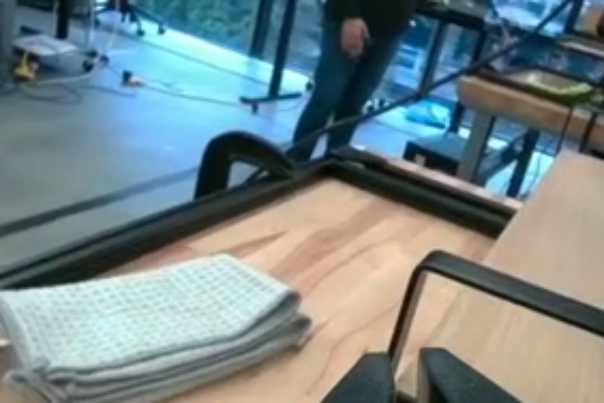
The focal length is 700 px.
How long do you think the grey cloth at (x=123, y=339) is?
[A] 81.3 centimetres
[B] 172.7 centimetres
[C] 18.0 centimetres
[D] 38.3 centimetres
C
